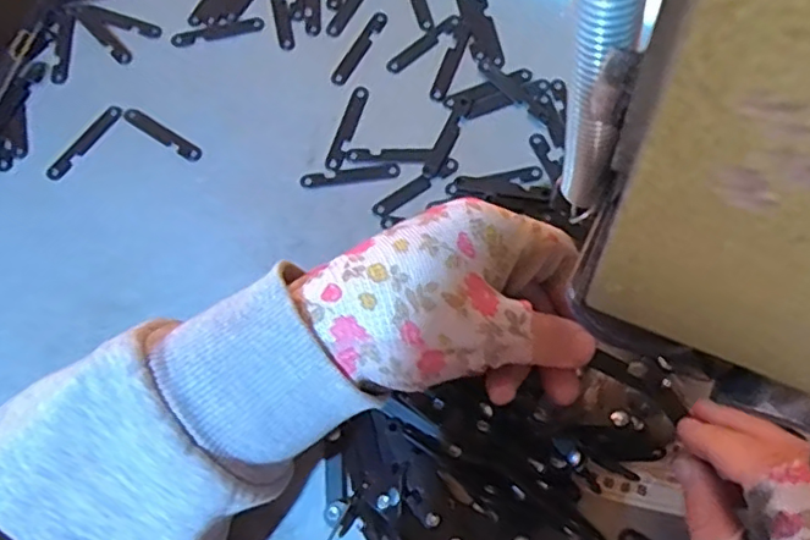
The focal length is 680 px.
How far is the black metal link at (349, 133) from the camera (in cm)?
37.2
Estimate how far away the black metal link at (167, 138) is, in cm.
37.4
